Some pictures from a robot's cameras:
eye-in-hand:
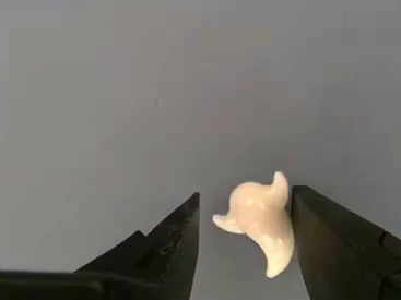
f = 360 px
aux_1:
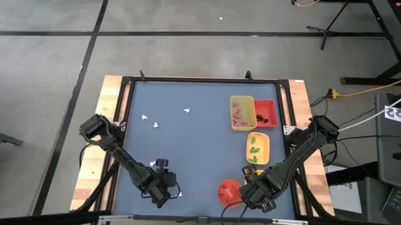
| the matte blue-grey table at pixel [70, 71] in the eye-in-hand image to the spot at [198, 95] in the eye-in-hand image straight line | 5 cm |
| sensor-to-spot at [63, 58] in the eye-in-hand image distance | 13 cm |
